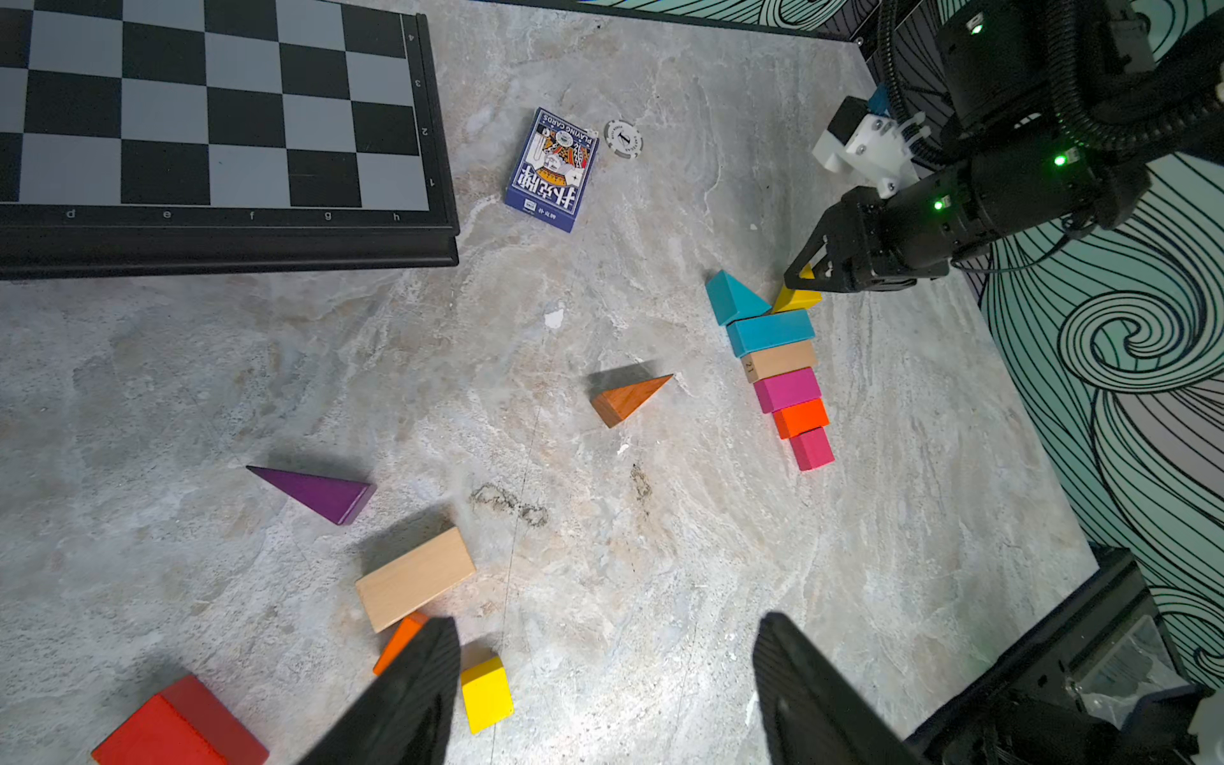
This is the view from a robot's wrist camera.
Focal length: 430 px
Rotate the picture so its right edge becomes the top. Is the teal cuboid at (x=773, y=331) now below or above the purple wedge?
above
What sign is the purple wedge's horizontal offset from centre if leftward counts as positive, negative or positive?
positive
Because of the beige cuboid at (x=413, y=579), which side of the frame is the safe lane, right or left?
right
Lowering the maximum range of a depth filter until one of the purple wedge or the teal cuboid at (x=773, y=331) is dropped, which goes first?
the teal cuboid
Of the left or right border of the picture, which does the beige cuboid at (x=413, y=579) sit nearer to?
left
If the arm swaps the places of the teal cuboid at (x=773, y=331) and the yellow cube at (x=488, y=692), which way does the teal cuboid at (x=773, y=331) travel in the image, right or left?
left
